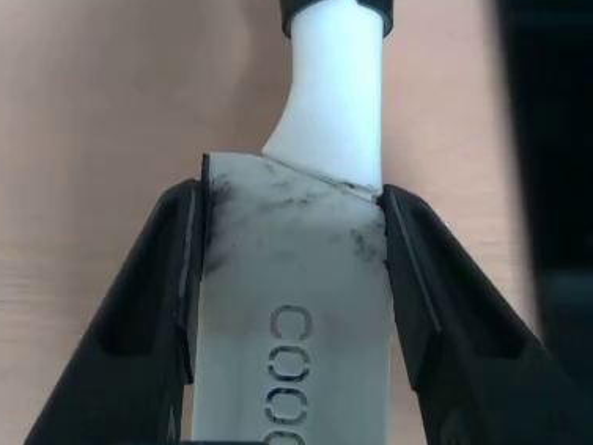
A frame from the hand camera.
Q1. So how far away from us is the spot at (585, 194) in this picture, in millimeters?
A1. 206 mm, roughly.

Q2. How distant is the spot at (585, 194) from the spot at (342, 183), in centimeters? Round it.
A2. I get 13 cm.

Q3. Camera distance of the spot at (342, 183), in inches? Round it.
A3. Roughly 5 in.

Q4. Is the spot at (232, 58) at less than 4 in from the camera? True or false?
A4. false

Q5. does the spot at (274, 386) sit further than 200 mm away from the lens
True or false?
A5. false

